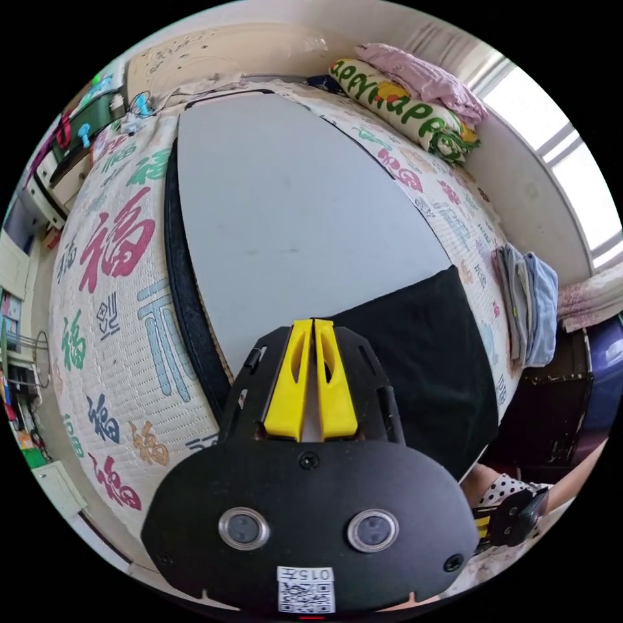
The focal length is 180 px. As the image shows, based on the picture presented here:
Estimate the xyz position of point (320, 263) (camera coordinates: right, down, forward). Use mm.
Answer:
(7, -97, 303)

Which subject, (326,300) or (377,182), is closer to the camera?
(326,300)

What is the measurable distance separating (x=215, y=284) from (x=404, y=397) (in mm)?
367

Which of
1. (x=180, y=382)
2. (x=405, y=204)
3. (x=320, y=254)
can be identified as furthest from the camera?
(x=405, y=204)

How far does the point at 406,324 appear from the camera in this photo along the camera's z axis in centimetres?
31.0

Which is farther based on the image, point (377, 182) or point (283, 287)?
point (377, 182)

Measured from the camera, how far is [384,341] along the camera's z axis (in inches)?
11.35

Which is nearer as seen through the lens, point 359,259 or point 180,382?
point 180,382

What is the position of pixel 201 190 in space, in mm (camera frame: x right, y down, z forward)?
(-242, -272, 276)

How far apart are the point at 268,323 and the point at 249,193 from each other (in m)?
0.272

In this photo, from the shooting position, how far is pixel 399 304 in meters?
0.317

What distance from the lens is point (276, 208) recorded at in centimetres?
30.6

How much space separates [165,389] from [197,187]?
39.8cm

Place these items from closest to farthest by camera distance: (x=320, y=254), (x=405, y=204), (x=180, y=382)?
(x=180, y=382) < (x=320, y=254) < (x=405, y=204)

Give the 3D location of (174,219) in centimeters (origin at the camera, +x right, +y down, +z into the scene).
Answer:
(-27.6, -19.5, 25.5)

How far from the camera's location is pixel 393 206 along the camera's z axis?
40.0 centimetres

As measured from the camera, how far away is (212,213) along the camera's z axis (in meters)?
0.272

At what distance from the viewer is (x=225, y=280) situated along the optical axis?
0.257m

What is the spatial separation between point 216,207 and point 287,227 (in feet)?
0.494

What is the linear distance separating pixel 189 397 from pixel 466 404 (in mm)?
566

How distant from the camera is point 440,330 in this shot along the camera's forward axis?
330 mm

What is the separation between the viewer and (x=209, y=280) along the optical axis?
24.9 centimetres

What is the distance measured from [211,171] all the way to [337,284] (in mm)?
399
